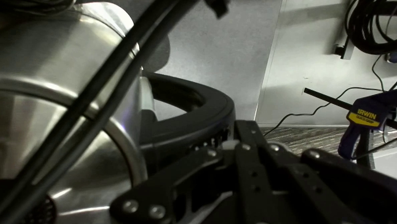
pixel (218,74) compared to the handle located at (219,109), nearer: The handle located at (219,109).
distance camera to pixel (360,68): 166.3 centimeters.
pixel (197,76) vs pixel (367,105) nearer: Pixel (197,76).
camera depth of pixel (153,177): 10.2 centimeters.
range to pixel (237,51): 37.5 centimeters.
pixel (270,123) camera range: 161.3 centimeters.
range the handle located at (219,109) to pixel (237,51): 20.7 centimeters.
